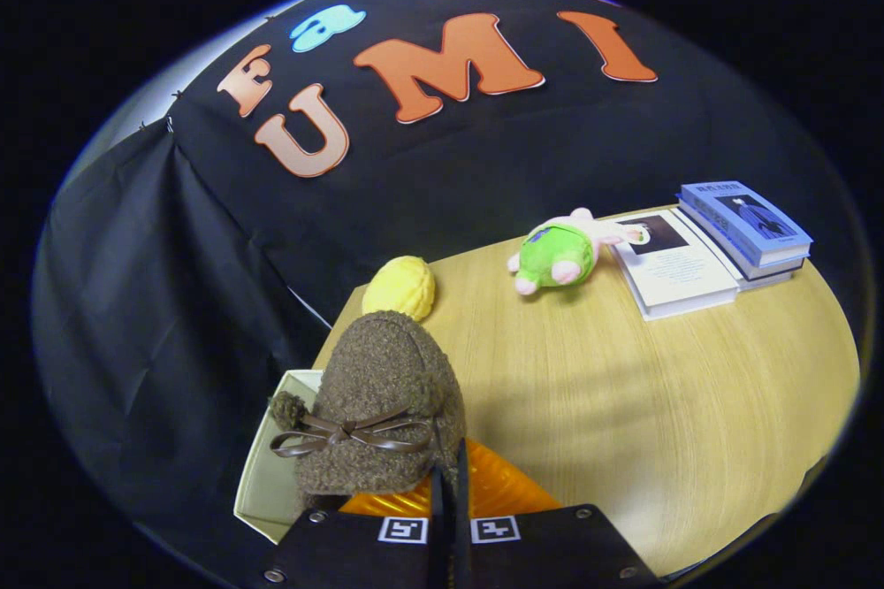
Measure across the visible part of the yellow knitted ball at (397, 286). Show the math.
True size ≈ 13.1 cm
Edges: (370, 283), (436, 292)
Size in pixels = sqrt((436 - 370)^2 + (292 - 283)^2) = 67 px
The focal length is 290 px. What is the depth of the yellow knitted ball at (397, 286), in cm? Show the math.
Distance from the camera = focal length * true size / size in pixels = 290 * 13.1 / 67 = 56.7 cm
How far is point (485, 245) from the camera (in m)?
0.771
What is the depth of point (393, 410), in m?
0.122
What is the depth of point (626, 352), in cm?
34.0
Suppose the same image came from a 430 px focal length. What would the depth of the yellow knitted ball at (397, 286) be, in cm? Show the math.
Distance from the camera = focal length * true size / size in pixels = 430 * 13.1 / 67 = 84.1 cm
